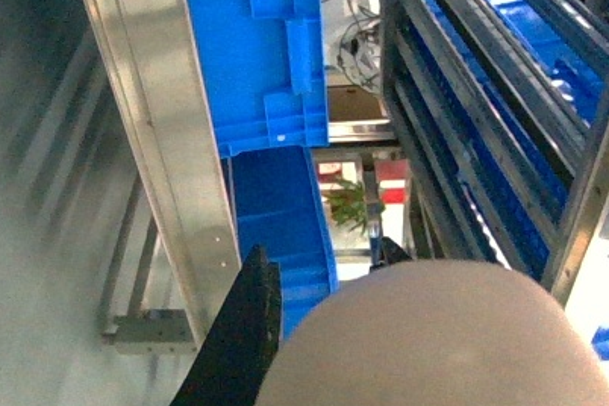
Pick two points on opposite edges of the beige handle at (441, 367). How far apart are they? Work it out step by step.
Physical span ≈ 4.1 cm
Opposite edges: (271, 367), (602, 367)
Span in pixels = 602 - 271 = 331 px
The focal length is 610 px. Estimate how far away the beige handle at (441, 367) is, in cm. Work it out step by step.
Distance = focal length × physical span / span in pixels = 610 × 4.1 / 331 = 7.6 cm
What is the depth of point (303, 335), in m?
0.08
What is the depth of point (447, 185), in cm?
147.6
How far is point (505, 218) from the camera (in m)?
1.19
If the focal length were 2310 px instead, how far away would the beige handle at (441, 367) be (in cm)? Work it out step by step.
Distance = focal length × physical span / span in pixels = 2310 × 4.1 / 331 = 28.6 cm
